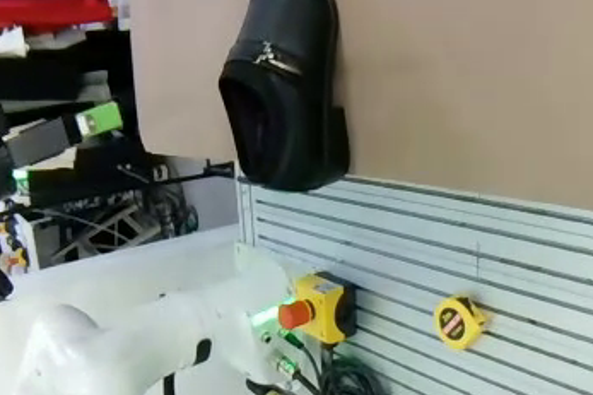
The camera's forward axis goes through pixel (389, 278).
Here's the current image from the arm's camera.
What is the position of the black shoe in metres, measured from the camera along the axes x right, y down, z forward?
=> (-0.089, -0.138, 0.539)
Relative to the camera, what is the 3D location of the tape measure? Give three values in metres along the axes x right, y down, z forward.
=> (0.082, 0.049, 0.706)
